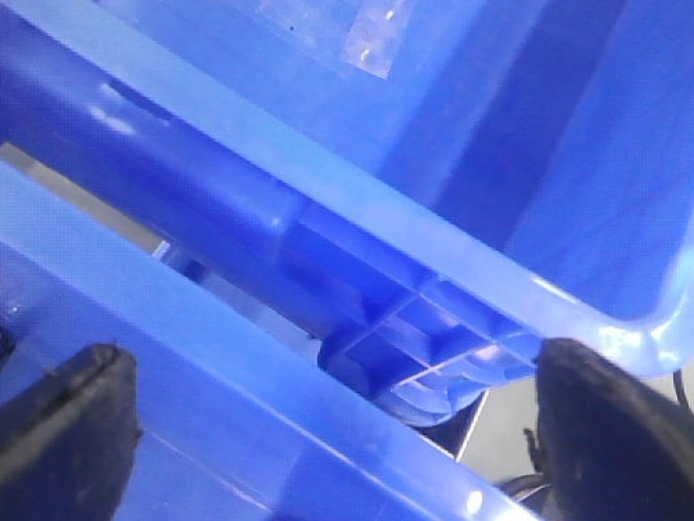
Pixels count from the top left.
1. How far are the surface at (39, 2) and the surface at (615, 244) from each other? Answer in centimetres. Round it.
roughly 20 centimeters
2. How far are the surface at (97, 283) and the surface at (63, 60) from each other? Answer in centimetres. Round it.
roughly 7 centimeters
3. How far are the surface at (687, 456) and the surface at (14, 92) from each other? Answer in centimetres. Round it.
roughly 19 centimeters
